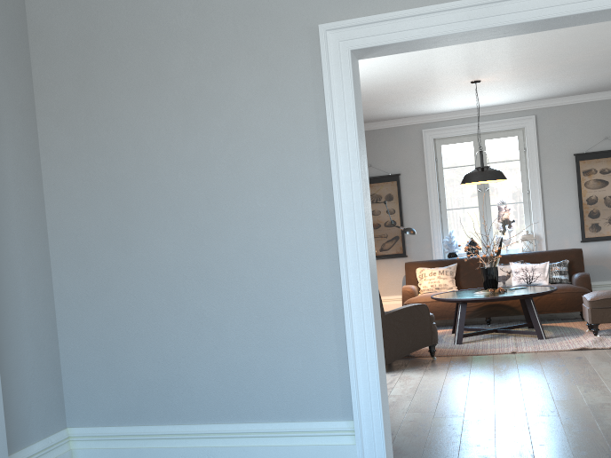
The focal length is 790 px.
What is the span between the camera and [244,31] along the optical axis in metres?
3.79

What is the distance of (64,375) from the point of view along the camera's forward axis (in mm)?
4024

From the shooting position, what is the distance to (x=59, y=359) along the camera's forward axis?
4027 mm

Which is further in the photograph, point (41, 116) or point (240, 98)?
point (41, 116)

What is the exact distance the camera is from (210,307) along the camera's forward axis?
3.84m

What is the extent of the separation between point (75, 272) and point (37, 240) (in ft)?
0.83

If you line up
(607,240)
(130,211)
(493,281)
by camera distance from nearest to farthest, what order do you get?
(130,211), (493,281), (607,240)

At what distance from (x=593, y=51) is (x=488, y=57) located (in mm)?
1046

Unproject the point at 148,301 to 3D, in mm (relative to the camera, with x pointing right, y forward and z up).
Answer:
(-788, 3913, -364)

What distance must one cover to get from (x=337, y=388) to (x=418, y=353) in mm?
4182

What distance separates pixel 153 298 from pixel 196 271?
0.90ft

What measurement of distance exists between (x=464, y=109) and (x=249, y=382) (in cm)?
749

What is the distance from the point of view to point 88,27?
3978mm

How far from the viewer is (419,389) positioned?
239 inches

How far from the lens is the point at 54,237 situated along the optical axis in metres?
4.03

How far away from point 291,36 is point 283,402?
1.74 metres

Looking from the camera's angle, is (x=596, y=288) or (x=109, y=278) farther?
(x=596, y=288)

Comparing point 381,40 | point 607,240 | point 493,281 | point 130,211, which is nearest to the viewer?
point 381,40

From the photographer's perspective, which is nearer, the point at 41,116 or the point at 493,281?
the point at 41,116

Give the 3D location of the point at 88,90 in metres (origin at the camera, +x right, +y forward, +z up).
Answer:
(-1.10, 3.98, 0.70)

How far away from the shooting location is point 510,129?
10.5m

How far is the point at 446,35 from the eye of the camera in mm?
3587

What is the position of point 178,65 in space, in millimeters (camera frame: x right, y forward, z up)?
(-621, 3869, 802)
